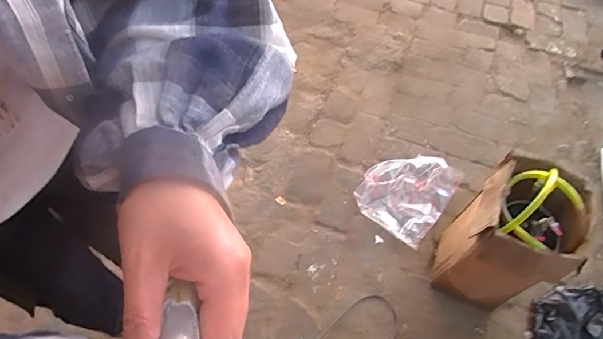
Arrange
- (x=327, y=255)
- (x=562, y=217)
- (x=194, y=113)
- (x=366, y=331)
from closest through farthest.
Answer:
1. (x=194, y=113)
2. (x=562, y=217)
3. (x=366, y=331)
4. (x=327, y=255)

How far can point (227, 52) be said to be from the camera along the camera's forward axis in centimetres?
29.7

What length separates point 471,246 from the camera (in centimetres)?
97.2

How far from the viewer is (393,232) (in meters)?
1.322

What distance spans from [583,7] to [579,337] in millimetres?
1508

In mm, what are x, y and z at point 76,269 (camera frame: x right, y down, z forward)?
(-296, 131, 546)

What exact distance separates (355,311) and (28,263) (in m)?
0.881

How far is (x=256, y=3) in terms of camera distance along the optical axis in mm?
342

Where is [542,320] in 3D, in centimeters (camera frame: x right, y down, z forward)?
(64.9, 40.8, 113.7)

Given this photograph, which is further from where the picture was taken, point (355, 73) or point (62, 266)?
point (355, 73)

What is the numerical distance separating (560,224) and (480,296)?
278 mm

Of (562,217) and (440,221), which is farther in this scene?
(440,221)

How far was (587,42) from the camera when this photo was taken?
179.7 centimetres

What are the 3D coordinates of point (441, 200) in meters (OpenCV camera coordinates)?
(0.466, 0.100, 1.381)

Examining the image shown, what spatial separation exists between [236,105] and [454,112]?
1.455 m

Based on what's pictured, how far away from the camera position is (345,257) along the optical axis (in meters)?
1.280

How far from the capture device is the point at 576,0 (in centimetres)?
188.6

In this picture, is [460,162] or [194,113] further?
[460,162]

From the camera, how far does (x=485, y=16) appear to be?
6.270ft

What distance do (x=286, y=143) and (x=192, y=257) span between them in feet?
4.207

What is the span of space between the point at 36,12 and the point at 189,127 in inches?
4.08

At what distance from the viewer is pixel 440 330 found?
117.6cm

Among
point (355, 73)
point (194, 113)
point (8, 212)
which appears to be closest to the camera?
point (194, 113)
